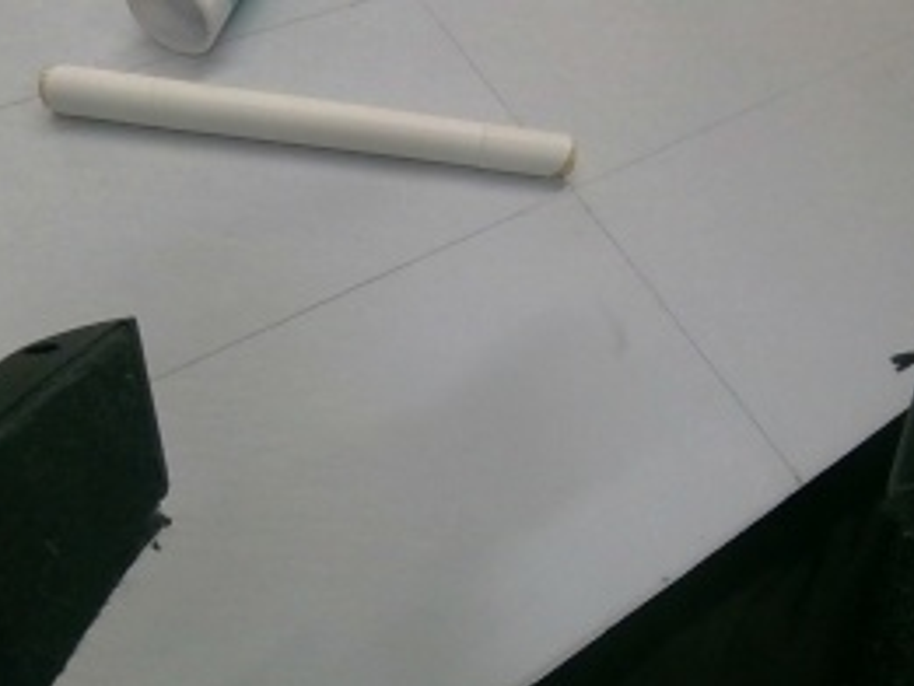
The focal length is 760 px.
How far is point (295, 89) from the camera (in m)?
0.224
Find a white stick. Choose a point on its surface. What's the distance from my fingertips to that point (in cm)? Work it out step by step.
Where the fingertips would meet: at (510, 387), depth ≈ 10.8 cm
White stick: at (96, 96), depth ≈ 20.1 cm
Ahead = object depth - fingertip depth = 20.1 - 10.8 = 9.3 cm
Right of the fingertips ≈ -10.6 cm
Down from the fingertips ≈ -8.2 cm
Total distance = sqrt(ahead^2 + right^2 + down^2) = sqrt(9.3^2 + (-10.6)^2 + (-8.2)^2) = 16.3 cm
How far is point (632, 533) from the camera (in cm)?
18.9
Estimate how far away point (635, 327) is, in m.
0.213
